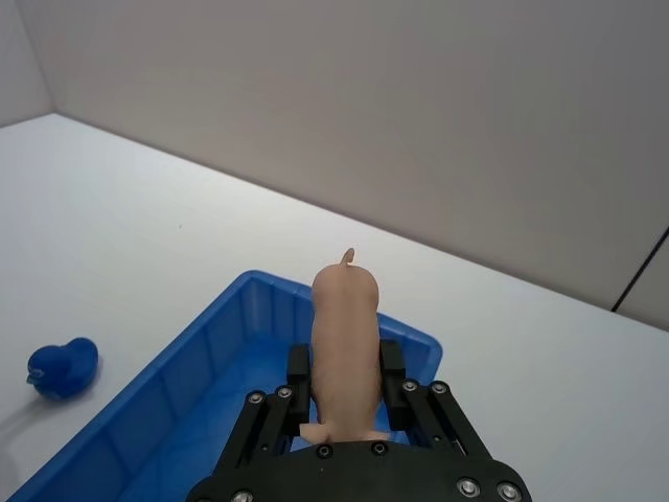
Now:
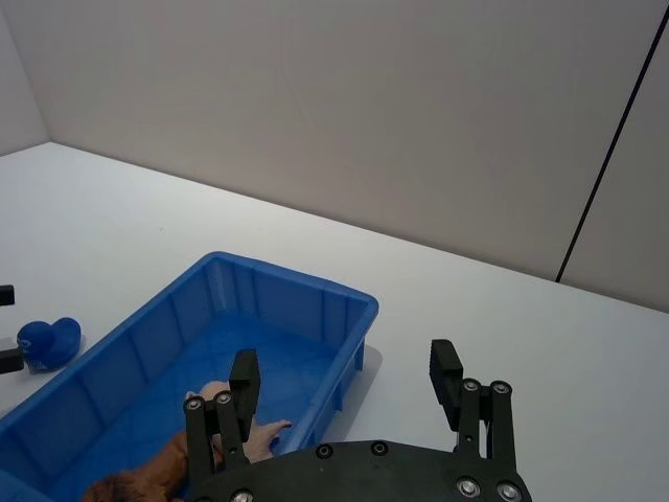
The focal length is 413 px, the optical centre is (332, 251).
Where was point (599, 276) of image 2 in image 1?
[662, 310]
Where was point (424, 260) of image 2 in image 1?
[469, 279]
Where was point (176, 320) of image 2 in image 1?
[208, 350]
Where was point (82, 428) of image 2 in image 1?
[106, 483]
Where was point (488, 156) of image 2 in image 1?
[555, 172]
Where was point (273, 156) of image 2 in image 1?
[304, 150]
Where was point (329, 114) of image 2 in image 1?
[375, 111]
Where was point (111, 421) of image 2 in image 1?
[137, 470]
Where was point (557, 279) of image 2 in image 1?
[613, 309]
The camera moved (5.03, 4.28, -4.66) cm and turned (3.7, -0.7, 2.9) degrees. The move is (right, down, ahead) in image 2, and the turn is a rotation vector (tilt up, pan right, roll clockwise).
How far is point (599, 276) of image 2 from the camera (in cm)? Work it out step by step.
In image 1: (662, 310)
Lens distortion: small
Without the rotation = (662, 310) rotated by (-3.7, 0.7, -2.9) degrees = (677, 321)
Parallax in x = 677 - 599 = 78 px
Pixels from centre = 677 - 332 = 345 px
Depth = (focal length · move right - pixels from centre · move ahead) / parallax = (413 · 5.03 - 345 · (-4.66)) / 78 = (2077.39 - (-1607.7)) / 78 = 3685.09 / 78 = 47.2 cm
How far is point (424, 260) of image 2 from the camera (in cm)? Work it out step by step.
In image 1: (469, 279)
Lens distortion: small
Without the rotation = (469, 279) rotated by (-3.7, 0.7, -2.9) degrees = (477, 299)
Parallax in x = 477 - 424 = 53 px
Pixels from centre = 477 - 332 = 145 px
Depth = (focal length · move right - pixels from centre · move ahead) / parallax = (413 · 5.03 - 145 · (-4.66)) / 53 = (2077.39 - (-675.7)) / 53 = 2753.09 / 53 = 51.9 cm
